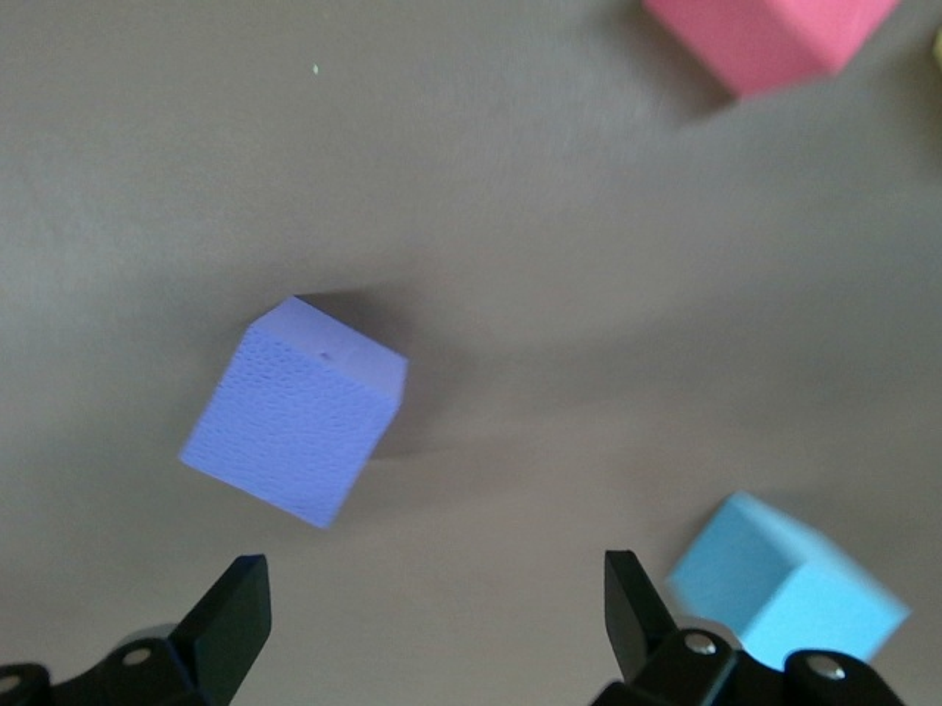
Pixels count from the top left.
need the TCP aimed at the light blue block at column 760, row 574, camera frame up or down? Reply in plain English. To aim directly at the light blue block at column 760, row 574, the end effector must shift, in its own camera frame, down.
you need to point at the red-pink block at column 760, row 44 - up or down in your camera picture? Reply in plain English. In image space, the end effector points at the red-pink block at column 760, row 44 after moving up.
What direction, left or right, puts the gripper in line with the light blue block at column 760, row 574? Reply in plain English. The side of the gripper that the light blue block at column 760, row 574 is on is the right.
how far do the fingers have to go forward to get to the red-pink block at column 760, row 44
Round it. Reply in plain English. The fingertips would come level with the red-pink block at column 760, row 44 after a forward move of 6 centimeters.
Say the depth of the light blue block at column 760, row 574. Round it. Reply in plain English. In camera coordinates, the light blue block at column 760, row 574 has a depth of 26 centimeters.
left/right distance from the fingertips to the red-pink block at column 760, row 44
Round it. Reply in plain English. The TCP must translate sideways to align with the red-pink block at column 760, row 44, by 11 centimeters to the right.
